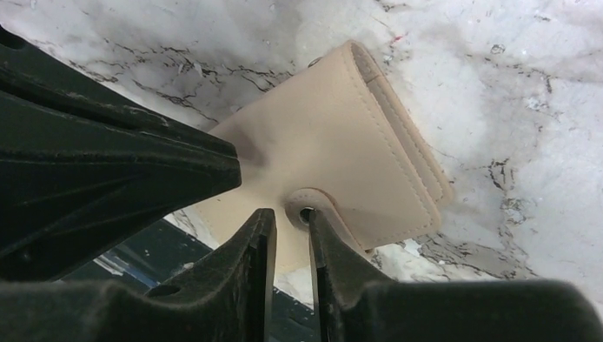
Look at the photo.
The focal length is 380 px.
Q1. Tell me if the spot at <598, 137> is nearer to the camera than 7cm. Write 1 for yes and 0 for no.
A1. 0

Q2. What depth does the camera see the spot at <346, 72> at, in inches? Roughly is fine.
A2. 5in from the camera.

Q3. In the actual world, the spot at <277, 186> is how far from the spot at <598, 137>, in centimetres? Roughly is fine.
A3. 12cm

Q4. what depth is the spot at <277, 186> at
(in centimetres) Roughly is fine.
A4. It's roughly 16cm from the lens.

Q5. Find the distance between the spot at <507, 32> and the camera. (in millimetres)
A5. It's about 120mm away.

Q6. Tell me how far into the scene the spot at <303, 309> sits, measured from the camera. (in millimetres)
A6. The spot at <303, 309> sits about 217mm away.

